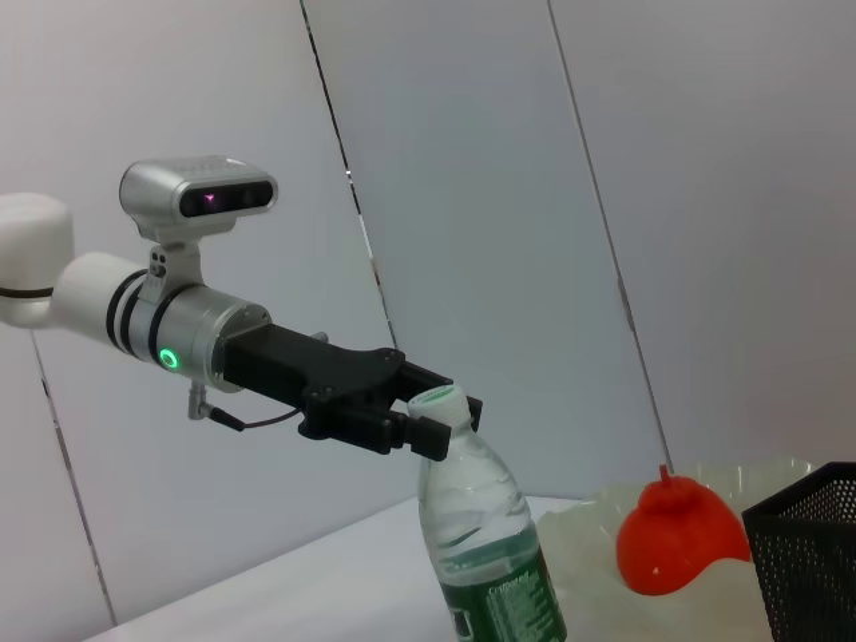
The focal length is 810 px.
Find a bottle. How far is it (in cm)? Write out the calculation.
Position in the image: (484, 557)
Edges: (424, 537), (528, 506)
Size in the image = √((528 - 424)² + (537 - 506)²) = 109 px
Real size ≈ 6.2 cm
Depth = focal length × real size / size in the image = 810 × 6.2 / 109 = 46.1 cm
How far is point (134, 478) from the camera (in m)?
0.872
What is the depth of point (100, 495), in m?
0.853
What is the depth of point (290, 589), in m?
0.799
